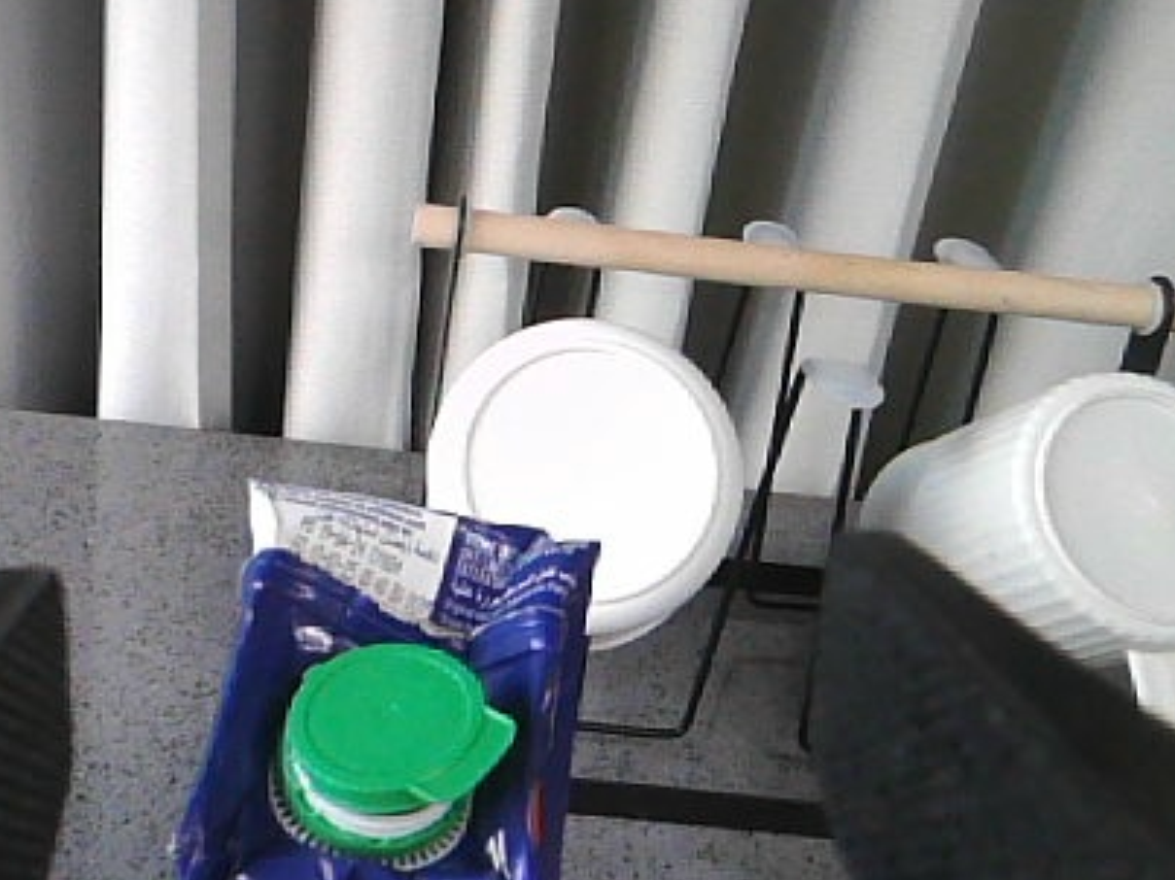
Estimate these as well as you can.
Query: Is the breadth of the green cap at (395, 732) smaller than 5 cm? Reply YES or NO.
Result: YES
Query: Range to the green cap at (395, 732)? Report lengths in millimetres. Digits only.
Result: 219
